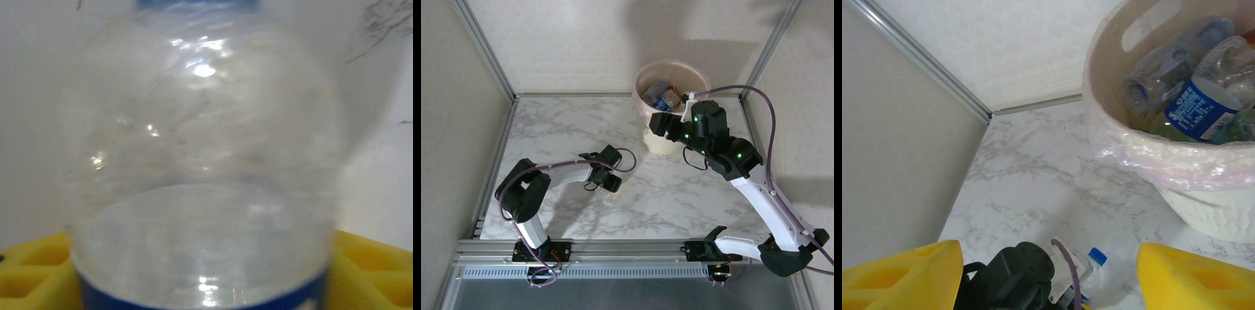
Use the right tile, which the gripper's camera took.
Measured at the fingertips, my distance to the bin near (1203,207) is 0.25 m.
